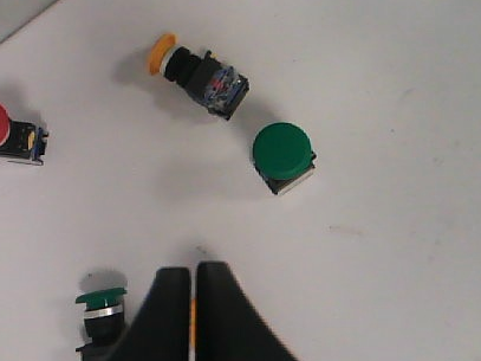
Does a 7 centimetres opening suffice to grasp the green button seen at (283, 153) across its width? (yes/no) Yes.
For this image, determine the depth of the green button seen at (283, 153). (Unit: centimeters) 37.8 centimetres.
